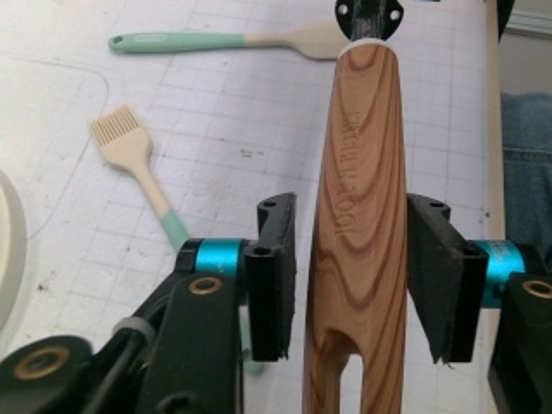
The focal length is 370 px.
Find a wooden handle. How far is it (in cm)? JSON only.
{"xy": [356, 306], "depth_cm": 7.9}
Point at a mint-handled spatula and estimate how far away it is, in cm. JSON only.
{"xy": [319, 40], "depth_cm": 29.2}
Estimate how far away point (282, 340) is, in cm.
8.1
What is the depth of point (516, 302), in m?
0.07
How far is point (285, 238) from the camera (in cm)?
8.4
